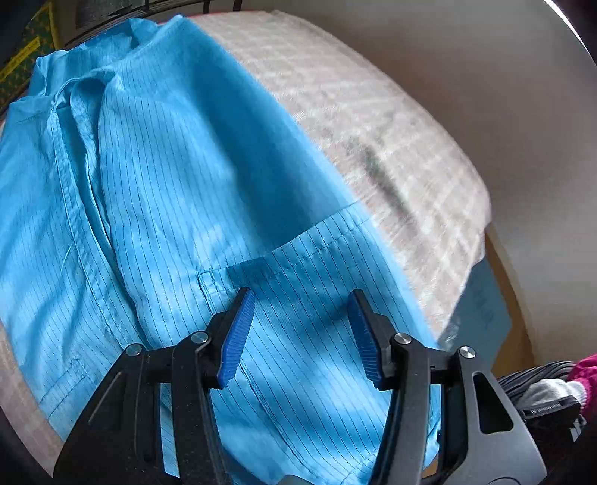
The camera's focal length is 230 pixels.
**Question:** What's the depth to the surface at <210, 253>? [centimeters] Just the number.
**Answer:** 13.3

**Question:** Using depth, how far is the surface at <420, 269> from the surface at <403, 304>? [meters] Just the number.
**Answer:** 0.089

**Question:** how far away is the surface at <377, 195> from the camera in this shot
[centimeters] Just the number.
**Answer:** 22.0

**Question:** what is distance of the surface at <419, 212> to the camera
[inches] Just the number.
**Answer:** 8.9

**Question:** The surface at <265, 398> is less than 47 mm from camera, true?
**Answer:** no

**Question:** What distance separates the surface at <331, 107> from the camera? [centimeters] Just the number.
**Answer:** 25.2

